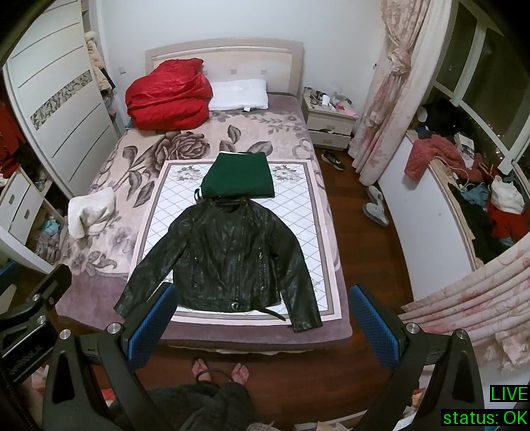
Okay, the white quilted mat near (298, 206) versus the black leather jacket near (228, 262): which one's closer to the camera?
black leather jacket
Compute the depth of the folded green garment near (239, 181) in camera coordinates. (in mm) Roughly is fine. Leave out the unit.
899
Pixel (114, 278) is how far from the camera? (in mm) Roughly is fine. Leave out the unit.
701
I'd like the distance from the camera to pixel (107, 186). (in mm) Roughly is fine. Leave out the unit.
944
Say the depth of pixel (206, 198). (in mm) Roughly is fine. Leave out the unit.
903
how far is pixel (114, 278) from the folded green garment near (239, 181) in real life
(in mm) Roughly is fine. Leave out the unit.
712
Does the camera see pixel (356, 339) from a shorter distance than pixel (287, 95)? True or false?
true
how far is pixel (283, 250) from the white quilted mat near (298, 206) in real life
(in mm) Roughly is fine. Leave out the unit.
234
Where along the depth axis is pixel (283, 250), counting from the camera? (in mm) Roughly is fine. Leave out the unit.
790
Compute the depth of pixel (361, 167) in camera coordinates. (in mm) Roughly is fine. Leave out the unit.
1567
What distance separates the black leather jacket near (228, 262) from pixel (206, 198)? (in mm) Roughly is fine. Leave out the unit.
324
